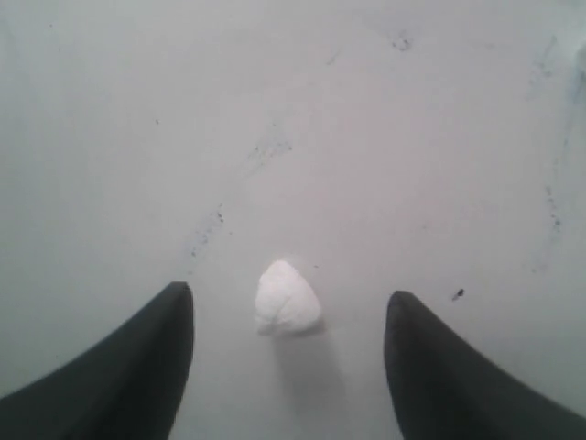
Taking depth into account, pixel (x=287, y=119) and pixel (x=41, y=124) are 10.1 centimeters apart.
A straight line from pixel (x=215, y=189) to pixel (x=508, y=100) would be 11.0 centimeters long.
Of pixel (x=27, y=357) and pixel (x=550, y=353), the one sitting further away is pixel (x=27, y=357).
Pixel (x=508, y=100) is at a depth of 15.6 centimeters.
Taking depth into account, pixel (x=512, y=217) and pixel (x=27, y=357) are 20.5 centimeters apart.
